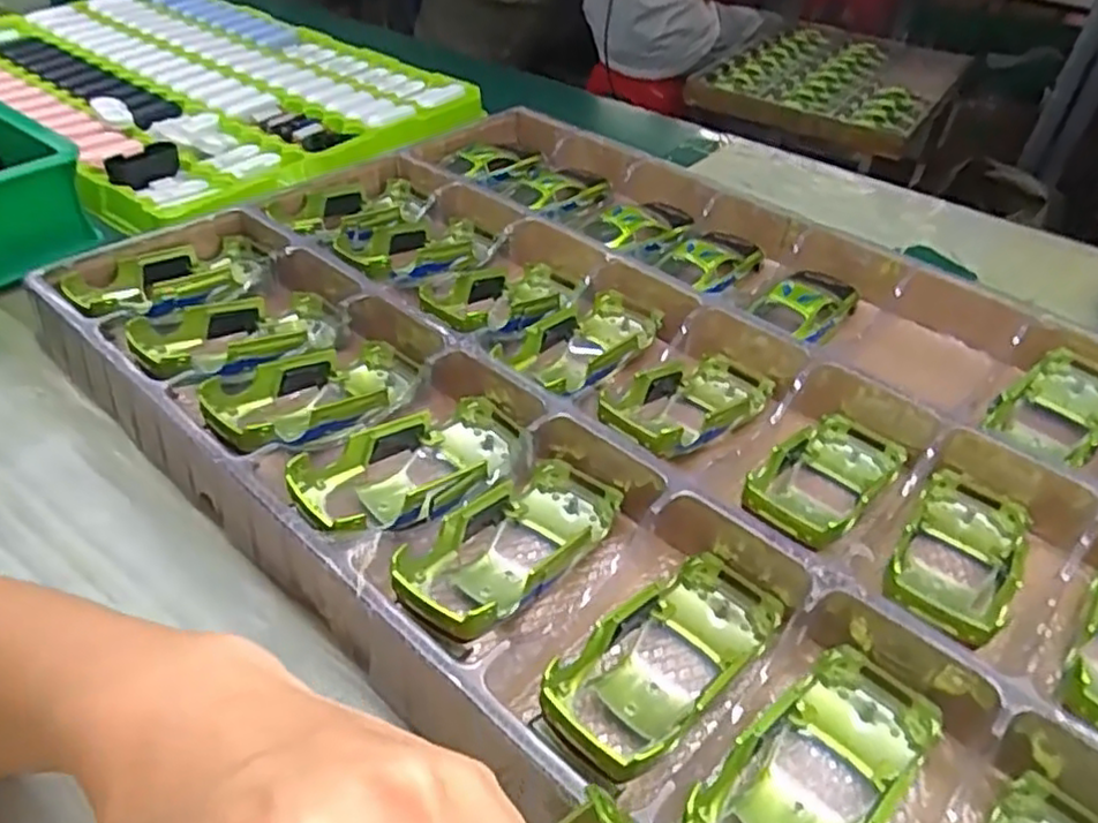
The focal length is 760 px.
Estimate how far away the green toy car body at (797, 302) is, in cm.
54.3
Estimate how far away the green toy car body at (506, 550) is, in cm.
37.2
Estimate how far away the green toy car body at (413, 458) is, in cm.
40.6
